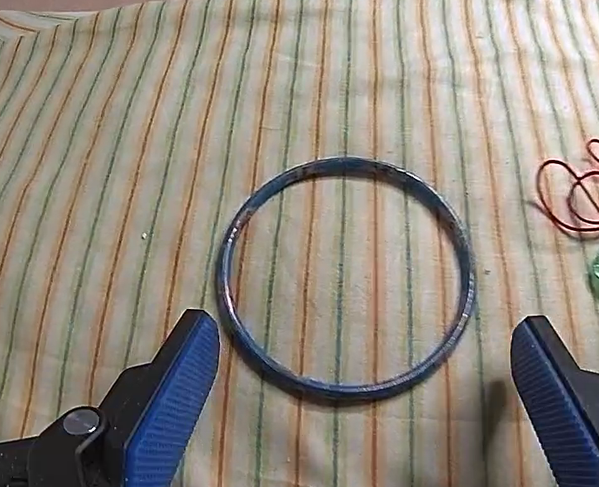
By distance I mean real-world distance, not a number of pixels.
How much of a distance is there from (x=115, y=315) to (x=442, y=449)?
90mm

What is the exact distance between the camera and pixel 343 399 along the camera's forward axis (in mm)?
121

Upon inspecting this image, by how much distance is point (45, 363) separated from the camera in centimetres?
12.4

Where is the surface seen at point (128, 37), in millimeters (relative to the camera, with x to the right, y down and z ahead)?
(-67, -76, 176)

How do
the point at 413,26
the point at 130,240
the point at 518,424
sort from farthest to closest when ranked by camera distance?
the point at 413,26
the point at 130,240
the point at 518,424

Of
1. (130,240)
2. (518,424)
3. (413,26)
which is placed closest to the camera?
(518,424)

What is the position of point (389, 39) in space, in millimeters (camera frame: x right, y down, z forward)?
(32, -74, 173)

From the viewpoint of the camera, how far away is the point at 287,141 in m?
0.15

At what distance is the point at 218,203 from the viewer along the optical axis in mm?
145

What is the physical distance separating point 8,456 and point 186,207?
0.09m

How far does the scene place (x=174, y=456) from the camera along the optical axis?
0.295 feet

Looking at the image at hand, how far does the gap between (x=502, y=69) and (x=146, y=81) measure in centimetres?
12.7

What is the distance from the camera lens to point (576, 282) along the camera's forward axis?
0.13 meters

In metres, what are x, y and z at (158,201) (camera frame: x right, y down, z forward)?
(-0.041, -0.012, 0.146)

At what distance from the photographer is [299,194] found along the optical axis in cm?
14.6

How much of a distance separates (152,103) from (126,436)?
0.12m

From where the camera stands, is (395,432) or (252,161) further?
(252,161)

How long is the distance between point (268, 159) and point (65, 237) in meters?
0.07

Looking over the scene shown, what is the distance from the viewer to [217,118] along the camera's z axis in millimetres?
159

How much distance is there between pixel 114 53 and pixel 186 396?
132mm

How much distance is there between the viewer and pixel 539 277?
132 millimetres

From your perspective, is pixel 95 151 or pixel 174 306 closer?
pixel 174 306

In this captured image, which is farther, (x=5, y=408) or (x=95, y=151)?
(x=95, y=151)
